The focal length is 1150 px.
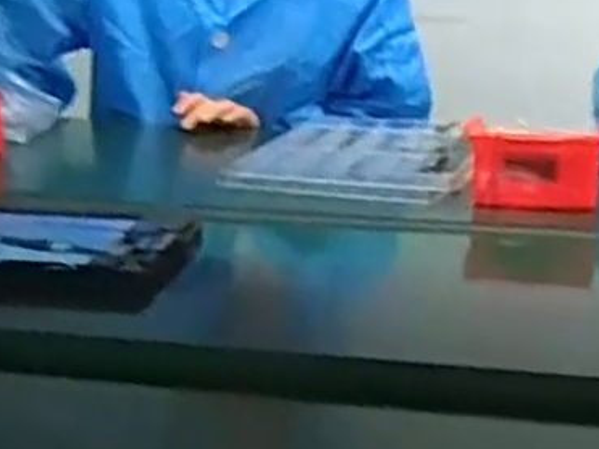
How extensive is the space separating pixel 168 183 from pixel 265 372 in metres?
0.30

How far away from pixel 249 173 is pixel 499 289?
17.42 inches

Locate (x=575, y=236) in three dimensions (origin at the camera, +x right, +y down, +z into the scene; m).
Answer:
(0.258, 0.011, 1.061)

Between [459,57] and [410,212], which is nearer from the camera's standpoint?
[410,212]

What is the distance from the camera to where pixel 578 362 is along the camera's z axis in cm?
140.4

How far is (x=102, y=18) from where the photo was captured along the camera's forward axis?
57.92 inches

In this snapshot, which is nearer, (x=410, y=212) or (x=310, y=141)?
(x=410, y=212)

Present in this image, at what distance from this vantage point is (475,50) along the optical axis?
2414 millimetres

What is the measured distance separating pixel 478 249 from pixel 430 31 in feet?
4.66

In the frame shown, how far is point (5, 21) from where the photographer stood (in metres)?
1.39

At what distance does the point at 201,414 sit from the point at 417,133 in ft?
1.38

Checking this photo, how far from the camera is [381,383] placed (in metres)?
1.24

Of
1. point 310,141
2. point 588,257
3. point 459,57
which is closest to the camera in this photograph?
point 588,257

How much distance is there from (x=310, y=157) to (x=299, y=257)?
1.247ft

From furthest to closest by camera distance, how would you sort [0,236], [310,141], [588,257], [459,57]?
[459,57]
[310,141]
[588,257]
[0,236]

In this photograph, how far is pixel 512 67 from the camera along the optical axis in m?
2.42

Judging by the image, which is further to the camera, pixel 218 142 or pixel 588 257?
pixel 218 142

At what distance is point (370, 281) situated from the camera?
1.58 meters

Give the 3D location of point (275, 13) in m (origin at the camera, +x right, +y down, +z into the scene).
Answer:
(-0.029, -0.259, 1.440)

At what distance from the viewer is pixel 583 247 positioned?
106.5 centimetres

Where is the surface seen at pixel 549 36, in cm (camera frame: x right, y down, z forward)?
(51.6, -38.7, 236.6)

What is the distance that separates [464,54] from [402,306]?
3.354 feet

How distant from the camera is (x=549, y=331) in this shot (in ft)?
4.65
